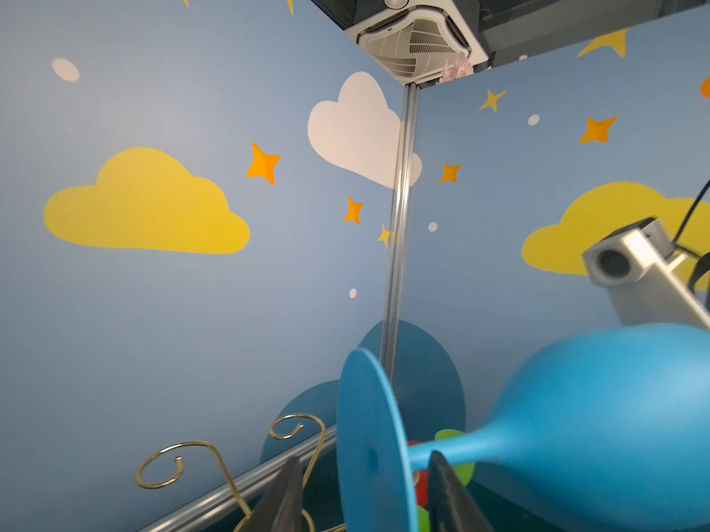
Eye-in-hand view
Q: If you measured straight from the spot at pixel [182, 272] to the spot at pixel [690, 94] with a ruler, what would you get?
A. 414 mm B. 876 mm C. 1854 mm
A: B. 876 mm
Q: Could you estimate how far the spot at pixel [139, 395] is from the camera?
A. 1686 mm B. 434 mm C. 855 mm D. 3324 mm
A: B. 434 mm
Q: How far is the spot at pixel [182, 272] from where the picture was taken?
A. 468 mm B. 160 mm C. 93 mm D. 273 mm
A: A. 468 mm
Q: I need the actual distance from the spot at pixel [139, 395] to the spot at pixel [111, 369], not the on-screen one.
A. 112 mm B. 27 mm C. 55 mm
A: C. 55 mm
Q: Say the depth of the spot at pixel [208, 435].
A. 240 mm B. 518 mm
A: B. 518 mm
Q: Of the spot at pixel [349, 244] and the spot at pixel [111, 369], which sits deeper in the scene?
A. the spot at pixel [111, 369] B. the spot at pixel [349, 244]
A: B. the spot at pixel [349, 244]
Q: how far is the spot at pixel [349, 244] from the spot at pixel [208, 435] in real life
A. 472 mm B. 195 mm C. 303 mm D. 125 mm
A: A. 472 mm
Q: From this vantage point, how far off is the spot at pixel [329, 25]?
A. 638 mm B. 352 mm
A: A. 638 mm
